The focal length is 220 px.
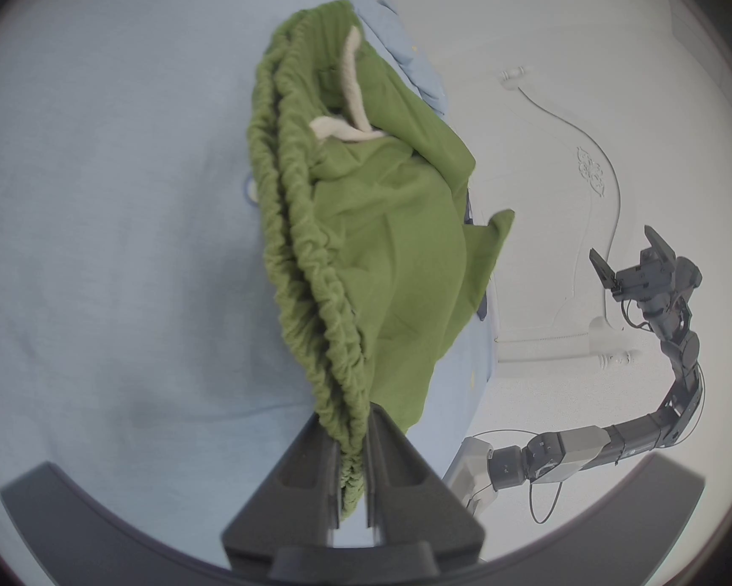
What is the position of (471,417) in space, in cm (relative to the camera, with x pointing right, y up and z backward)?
(22.7, -26.2, -40.8)

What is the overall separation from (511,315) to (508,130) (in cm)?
82.2

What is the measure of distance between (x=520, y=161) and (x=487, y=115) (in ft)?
1.077

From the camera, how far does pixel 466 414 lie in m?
0.375

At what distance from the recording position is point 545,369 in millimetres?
642

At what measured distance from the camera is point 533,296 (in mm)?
700

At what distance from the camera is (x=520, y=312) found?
72.4cm

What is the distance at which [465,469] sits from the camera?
1.037 ft

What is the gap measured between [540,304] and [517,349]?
18.3cm

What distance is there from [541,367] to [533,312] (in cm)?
20.3

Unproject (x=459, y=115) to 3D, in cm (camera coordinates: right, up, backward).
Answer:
(50.1, 91.7, -90.5)

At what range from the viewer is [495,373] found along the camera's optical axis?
0.742 metres

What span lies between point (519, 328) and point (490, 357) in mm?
164

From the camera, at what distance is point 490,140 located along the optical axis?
81.3 cm

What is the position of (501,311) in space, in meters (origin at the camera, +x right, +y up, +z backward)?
(0.516, -0.071, -0.766)

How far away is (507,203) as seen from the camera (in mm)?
772

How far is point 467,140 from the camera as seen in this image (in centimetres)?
87.8

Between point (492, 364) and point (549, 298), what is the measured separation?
1.037ft
